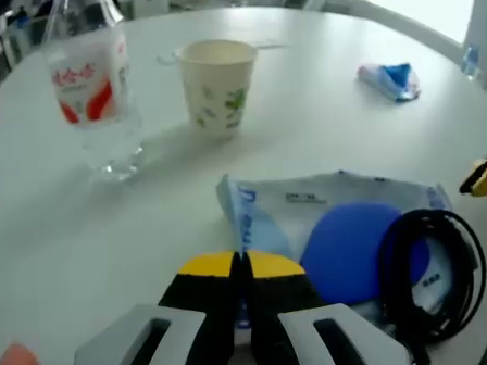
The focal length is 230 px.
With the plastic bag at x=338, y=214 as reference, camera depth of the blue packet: farther.
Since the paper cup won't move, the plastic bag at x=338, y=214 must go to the left in the image to meet it.
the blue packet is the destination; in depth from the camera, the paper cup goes farther
